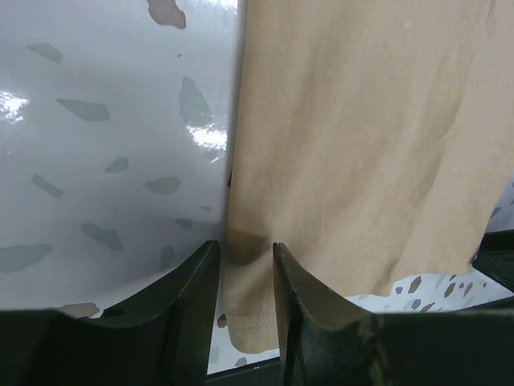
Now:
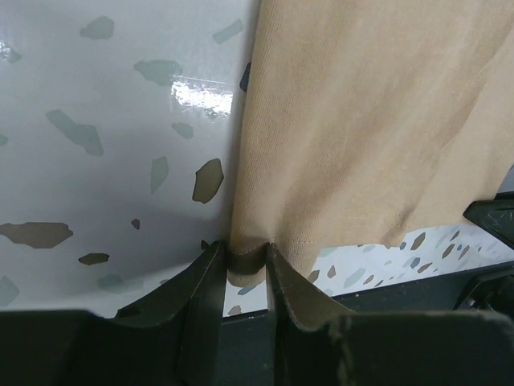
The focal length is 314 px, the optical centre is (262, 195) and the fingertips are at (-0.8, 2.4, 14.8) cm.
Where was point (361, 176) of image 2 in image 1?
[343, 239]
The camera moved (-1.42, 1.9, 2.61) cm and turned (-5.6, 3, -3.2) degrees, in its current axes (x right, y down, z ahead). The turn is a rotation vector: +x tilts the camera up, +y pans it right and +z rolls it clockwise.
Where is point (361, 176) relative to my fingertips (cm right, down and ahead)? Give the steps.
Match in image 1: (343, 239)
Lens distortion: small
With the camera's turn undone = (343, 239) rotated by (5.6, -3, 3.2) degrees = (323, 212)
Disparity in x = 323 − 361 = -38 px
Pixels from centre = 323 − 262 = 61 px
Depth = (focal length × move right − pixels from centre × move ahead) ÷ disparity = (314 × (-1.42) − 61 × 2.61) ÷ (-38) = (-445.88 − 159.21) ÷ (-38) = -605.09 ÷ (-38) = 15.9 cm
Right of the camera = (x − centre x) × depth ÷ focal length = (361 − 262) × 15.9 ÷ 314 = 5.0 cm
Down from the camera = (y − centre y) × depth ÷ focal length = (176 − 195) × 15.9 ÷ 314 = -1.0 cm
From the fingertips = (right, down, depth) − fingertips = (5.0, -1.0, 15.9) − (-0.8, 2.4, 14.8) = (5.8, -3.4, 1.1) cm
Between the fingers? no
